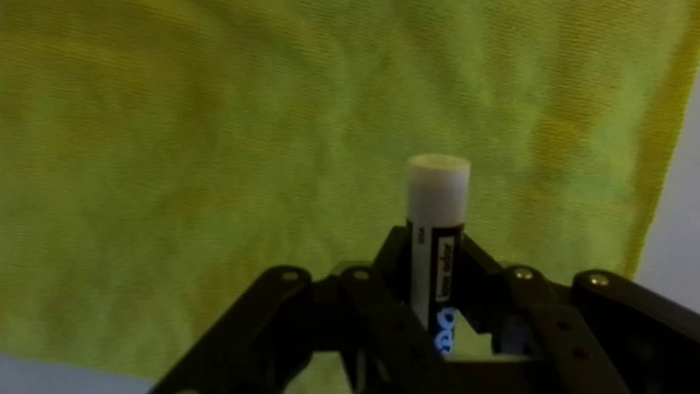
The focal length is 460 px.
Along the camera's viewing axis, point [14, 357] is 23.9 cm out.
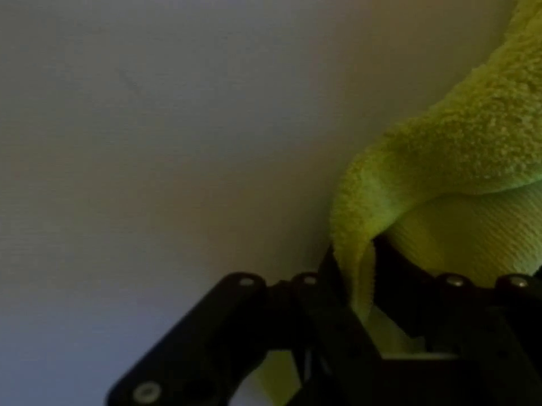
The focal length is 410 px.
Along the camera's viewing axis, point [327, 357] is 8.8 cm out.
